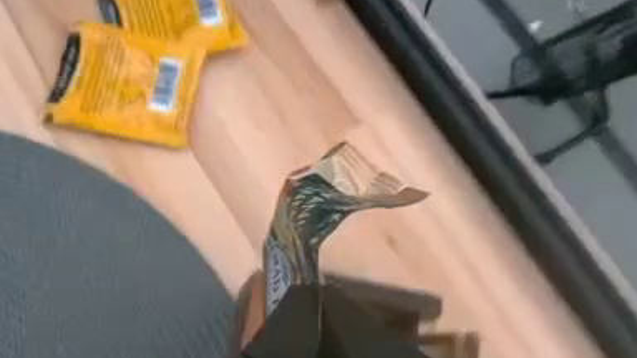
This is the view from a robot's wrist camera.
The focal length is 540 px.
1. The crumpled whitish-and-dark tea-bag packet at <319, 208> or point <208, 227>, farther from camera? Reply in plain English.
Point <208, 227>, by depth.
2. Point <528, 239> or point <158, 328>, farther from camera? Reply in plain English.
Point <528, 239>, by depth.
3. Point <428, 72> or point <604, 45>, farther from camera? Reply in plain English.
Point <604, 45>, by depth.
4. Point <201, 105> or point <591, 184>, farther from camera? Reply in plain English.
Point <591, 184>, by depth.
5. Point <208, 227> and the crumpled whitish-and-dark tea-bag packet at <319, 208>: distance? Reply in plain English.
About 0.157m.
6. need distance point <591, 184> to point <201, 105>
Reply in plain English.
Around 1.349m.
